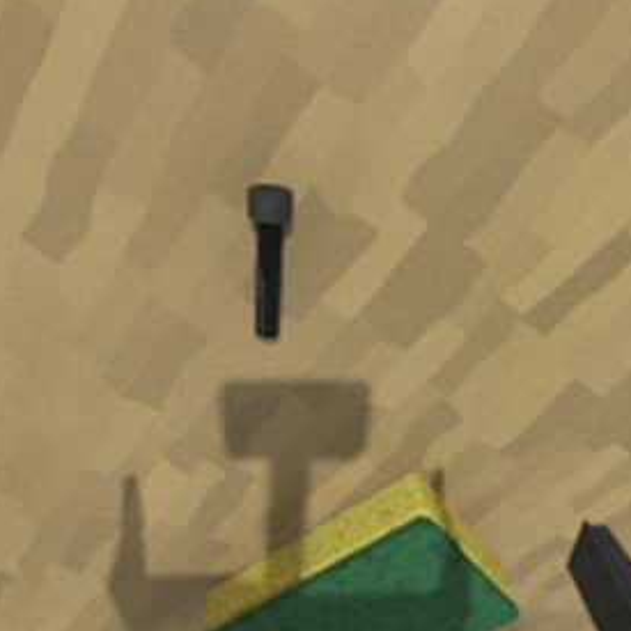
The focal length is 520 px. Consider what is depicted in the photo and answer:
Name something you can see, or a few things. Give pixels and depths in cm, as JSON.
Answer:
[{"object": "bolt", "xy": [269, 253], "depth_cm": 14.9}, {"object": "sponge", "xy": [359, 600], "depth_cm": 18.3}]

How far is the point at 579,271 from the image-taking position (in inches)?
6.36

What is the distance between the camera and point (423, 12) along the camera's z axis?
135 mm

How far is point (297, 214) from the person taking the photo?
154 millimetres

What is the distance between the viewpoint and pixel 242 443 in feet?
0.614

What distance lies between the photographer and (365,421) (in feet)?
0.602

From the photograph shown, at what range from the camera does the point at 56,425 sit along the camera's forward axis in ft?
0.598

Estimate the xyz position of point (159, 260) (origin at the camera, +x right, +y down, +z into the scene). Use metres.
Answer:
(-0.046, -0.015, 0.159)

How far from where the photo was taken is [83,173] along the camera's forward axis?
0.149 m

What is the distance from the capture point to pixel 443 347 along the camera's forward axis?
0.563 ft
